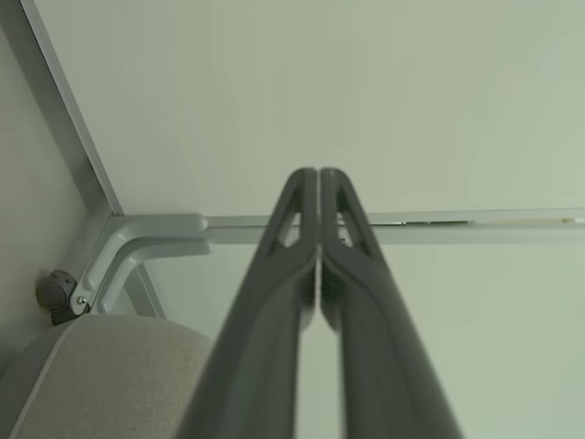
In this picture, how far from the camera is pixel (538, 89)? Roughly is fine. 69 cm
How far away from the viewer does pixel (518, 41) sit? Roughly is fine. 64 cm
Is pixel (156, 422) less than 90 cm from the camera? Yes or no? Yes
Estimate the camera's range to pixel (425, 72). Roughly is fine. 69 cm
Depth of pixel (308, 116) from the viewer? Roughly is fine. 76 cm
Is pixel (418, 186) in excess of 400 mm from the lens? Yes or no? Yes
